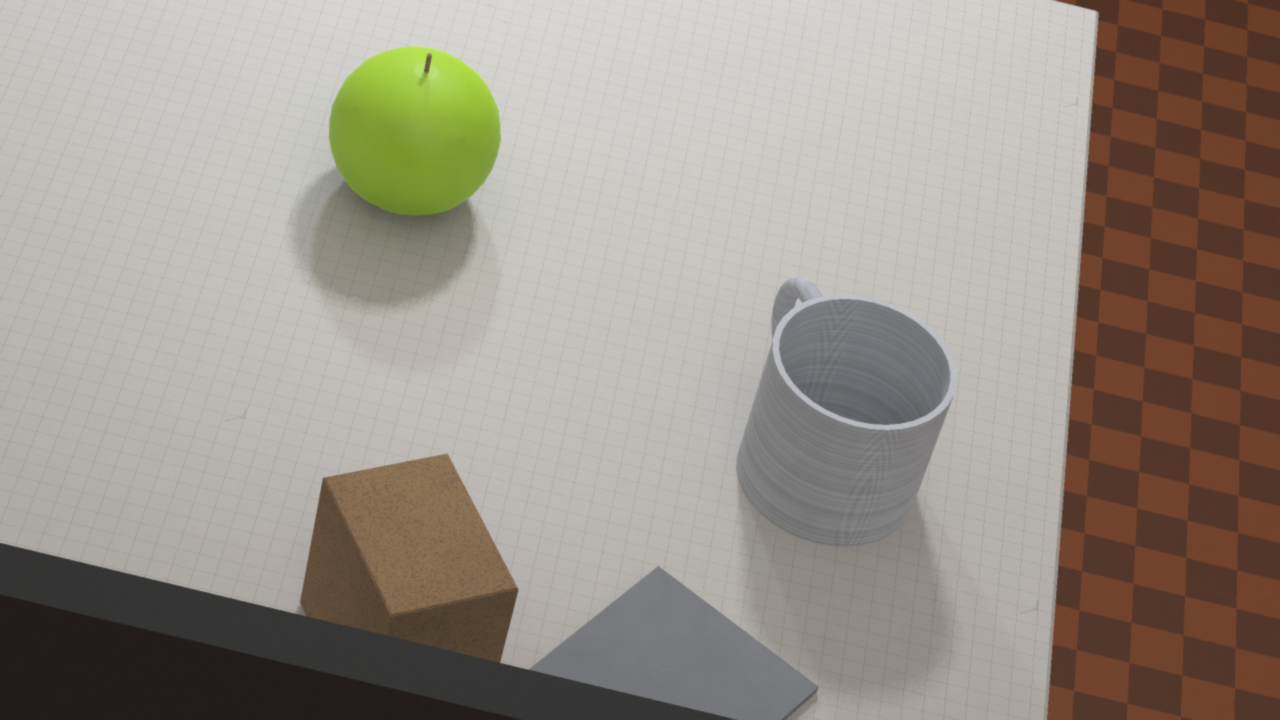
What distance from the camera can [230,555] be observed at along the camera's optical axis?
4.782 feet

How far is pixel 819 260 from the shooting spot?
1.668m

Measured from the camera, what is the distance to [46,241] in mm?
1573

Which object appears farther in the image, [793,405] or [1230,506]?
[1230,506]

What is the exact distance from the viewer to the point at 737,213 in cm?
168.1

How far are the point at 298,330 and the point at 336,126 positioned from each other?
10.6 centimetres

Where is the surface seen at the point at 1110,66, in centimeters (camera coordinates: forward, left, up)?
(285.3, -40.3, 25.1)

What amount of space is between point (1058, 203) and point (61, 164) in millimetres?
513

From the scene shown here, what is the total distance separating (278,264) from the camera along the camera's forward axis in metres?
1.592

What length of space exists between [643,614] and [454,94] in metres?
0.280

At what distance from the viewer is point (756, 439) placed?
1.524 metres

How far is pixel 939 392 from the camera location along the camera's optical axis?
5.010ft

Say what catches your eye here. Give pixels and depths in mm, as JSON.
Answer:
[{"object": "mug", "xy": [855, 379], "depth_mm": 1570}]

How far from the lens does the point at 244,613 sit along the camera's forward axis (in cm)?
102.1

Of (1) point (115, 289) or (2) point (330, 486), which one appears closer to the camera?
(2) point (330, 486)

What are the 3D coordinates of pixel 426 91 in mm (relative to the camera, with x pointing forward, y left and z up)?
(1585, 101, 128)

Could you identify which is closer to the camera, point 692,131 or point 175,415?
point 175,415

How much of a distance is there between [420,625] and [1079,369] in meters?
1.295
